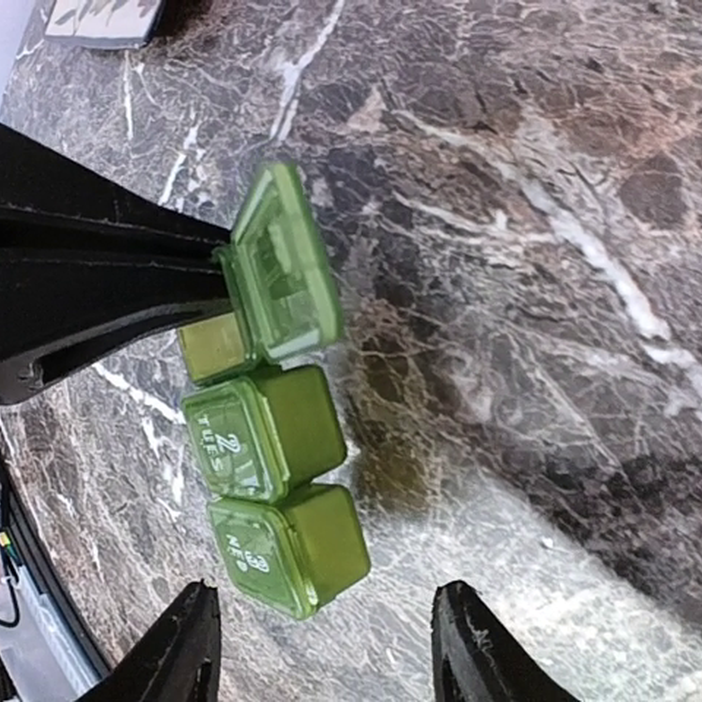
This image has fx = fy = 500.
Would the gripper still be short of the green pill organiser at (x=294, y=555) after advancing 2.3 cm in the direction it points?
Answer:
no
